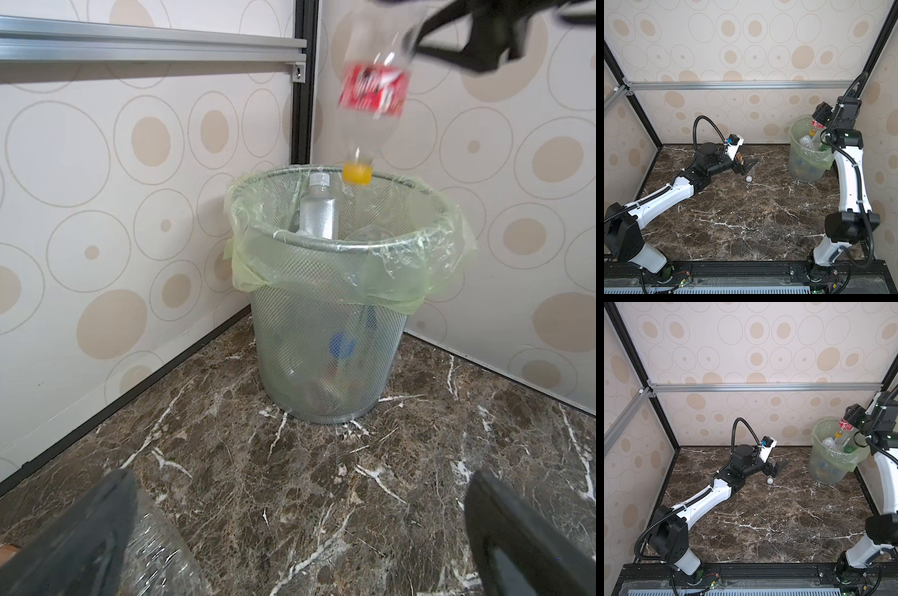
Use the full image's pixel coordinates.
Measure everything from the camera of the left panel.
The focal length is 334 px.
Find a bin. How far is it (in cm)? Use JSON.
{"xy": [333, 330], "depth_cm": 38.7}
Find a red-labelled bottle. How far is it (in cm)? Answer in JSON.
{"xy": [374, 93], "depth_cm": 32.9}
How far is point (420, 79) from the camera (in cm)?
53.2
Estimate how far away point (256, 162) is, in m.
0.625
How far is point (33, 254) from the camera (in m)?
0.383
